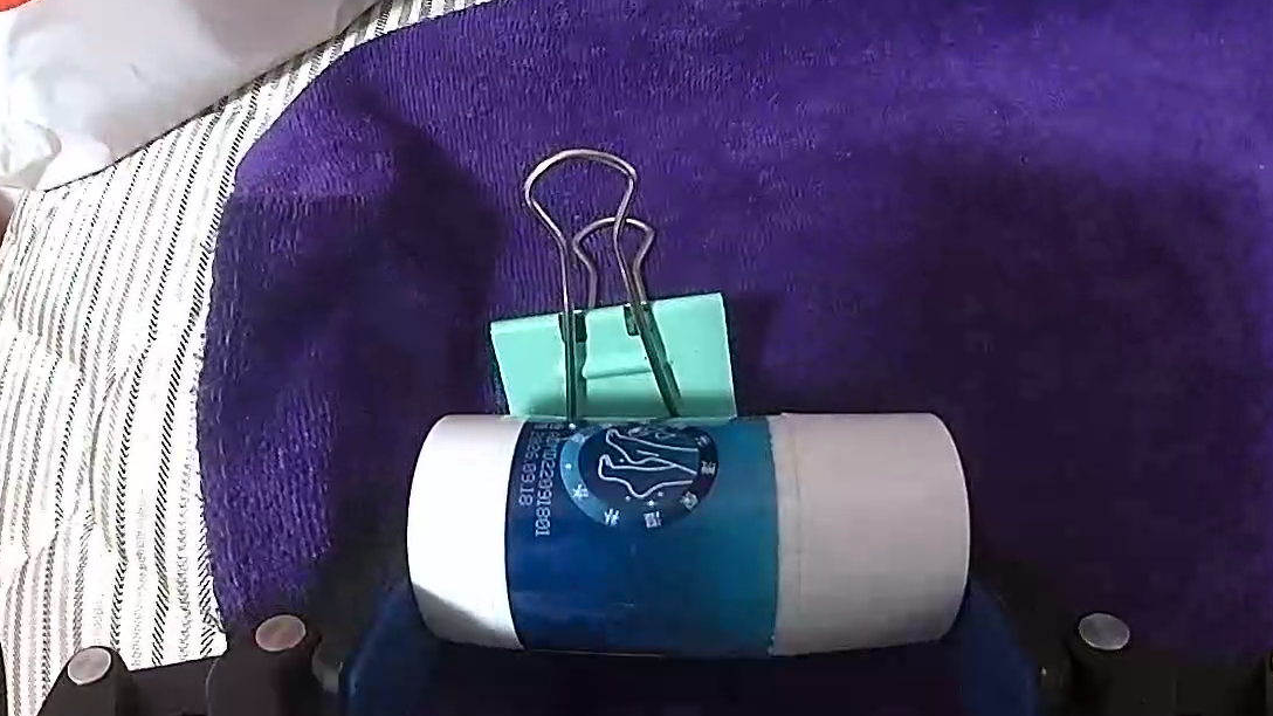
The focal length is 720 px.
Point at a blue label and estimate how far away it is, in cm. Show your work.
Position in the image: (639, 530)
Opposite edges: (507, 537), (777, 537)
Apparent size = 777 − 507 = 270 px
Physical size ≈ 3.4 cm
Depth = focal length × physical size ÷ apparent size = 720 × 3.4 ÷ 270 = 9.1 cm
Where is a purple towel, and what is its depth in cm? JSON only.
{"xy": [1003, 181], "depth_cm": 15.6}
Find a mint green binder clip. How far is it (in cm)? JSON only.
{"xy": [645, 362], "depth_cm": 12.3}
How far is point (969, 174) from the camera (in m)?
0.157
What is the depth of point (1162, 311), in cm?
13.6
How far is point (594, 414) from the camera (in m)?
0.125
